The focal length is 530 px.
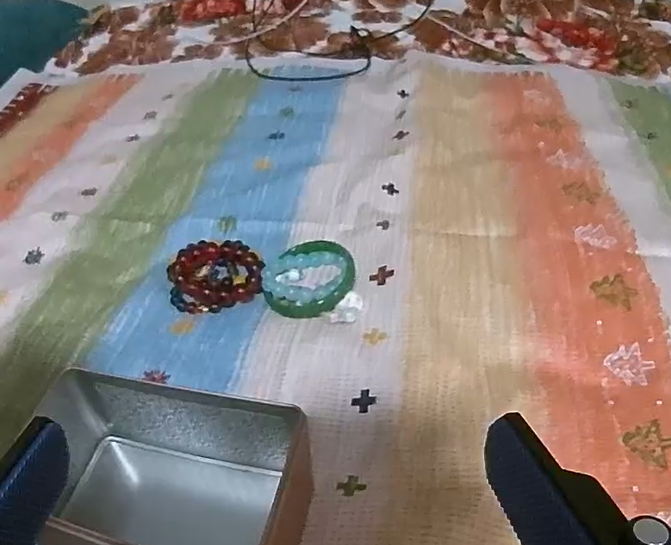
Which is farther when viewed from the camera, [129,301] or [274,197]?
[274,197]

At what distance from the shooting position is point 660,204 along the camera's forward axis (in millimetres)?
473

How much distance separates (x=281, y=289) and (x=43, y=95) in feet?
2.303

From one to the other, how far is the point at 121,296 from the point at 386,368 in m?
0.224

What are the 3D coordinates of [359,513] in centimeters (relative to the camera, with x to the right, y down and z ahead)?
(1.5, 13.0, 26.7)

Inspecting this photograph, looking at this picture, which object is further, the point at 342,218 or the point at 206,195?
the point at 206,195

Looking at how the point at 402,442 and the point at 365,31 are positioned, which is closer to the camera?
the point at 402,442

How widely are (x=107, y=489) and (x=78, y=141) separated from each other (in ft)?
1.699

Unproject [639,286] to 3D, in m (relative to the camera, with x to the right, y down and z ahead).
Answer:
(0.252, 0.010, 0.387)

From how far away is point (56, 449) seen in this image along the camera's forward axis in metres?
0.097

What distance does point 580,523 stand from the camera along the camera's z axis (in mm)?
74

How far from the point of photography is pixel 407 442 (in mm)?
298

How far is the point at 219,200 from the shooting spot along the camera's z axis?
0.507 meters

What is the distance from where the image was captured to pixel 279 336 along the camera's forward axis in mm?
371

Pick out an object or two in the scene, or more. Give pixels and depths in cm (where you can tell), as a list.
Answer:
- striped cloth [587, 253]: 41.6 cm
- green bangle [312, 279]

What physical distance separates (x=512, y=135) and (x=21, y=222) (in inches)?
21.89

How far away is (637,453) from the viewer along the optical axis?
0.917 feet

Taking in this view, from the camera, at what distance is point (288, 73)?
0.741 metres
